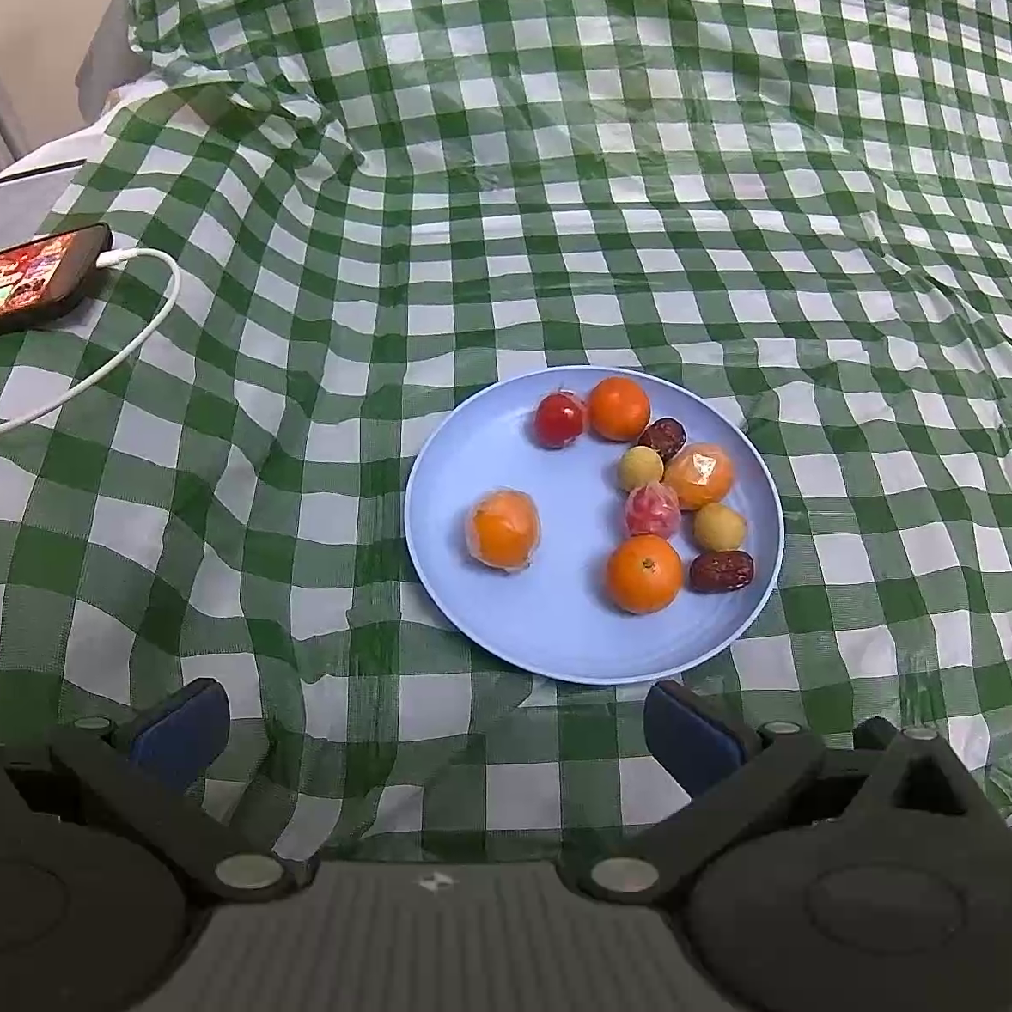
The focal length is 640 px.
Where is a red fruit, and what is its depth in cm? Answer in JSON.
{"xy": [653, 505], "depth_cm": 30.4}
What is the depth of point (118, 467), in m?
0.256
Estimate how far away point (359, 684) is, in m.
0.291
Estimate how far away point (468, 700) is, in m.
0.281
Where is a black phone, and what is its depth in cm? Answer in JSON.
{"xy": [27, 284], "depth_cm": 25.9}
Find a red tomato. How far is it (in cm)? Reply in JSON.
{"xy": [557, 423], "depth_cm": 35.0}
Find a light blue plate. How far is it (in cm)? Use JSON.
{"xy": [547, 618], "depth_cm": 30.7}
